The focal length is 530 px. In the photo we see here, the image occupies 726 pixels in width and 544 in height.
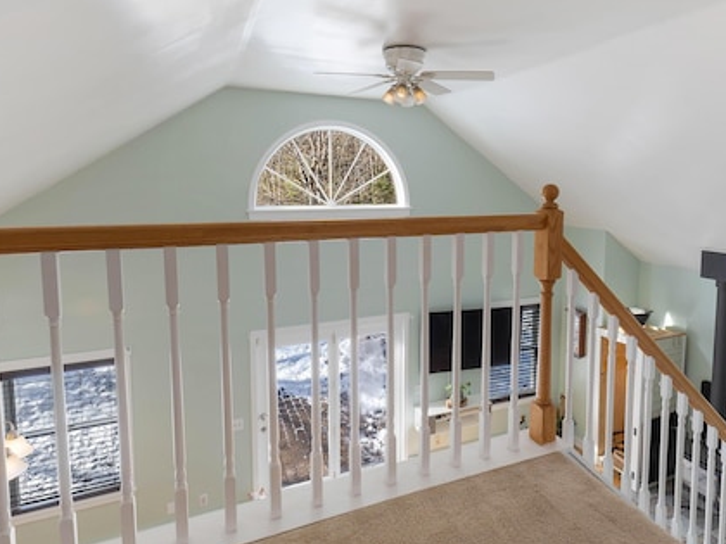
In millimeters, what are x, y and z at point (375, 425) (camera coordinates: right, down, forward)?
(161, 1628, 5783)

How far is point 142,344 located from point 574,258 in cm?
418

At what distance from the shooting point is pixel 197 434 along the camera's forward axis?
17.0ft

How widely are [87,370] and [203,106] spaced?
258 centimetres

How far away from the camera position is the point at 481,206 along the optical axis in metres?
6.29

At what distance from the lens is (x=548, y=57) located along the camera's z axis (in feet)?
11.9

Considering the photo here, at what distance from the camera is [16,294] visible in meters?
4.64

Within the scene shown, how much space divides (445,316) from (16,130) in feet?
14.4

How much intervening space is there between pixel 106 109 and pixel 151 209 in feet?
5.62

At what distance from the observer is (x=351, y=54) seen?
3817 millimetres

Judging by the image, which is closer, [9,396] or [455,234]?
[455,234]

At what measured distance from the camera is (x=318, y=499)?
1.67 metres

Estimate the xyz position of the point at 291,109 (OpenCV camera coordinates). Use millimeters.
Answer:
(-704, -1641, 5341)

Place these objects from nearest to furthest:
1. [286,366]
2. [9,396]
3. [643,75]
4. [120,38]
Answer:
[120,38] → [643,75] → [9,396] → [286,366]

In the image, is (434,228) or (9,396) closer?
(434,228)

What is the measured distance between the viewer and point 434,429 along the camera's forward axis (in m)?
5.90

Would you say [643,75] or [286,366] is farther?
[286,366]

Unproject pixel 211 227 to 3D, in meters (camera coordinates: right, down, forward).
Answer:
(-0.39, -0.12, 1.42)

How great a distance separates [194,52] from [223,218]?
2124 millimetres

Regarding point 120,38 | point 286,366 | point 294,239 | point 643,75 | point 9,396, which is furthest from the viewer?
point 286,366

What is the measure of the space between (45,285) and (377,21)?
2.46m

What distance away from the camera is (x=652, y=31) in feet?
9.68

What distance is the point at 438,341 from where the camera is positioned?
603 centimetres
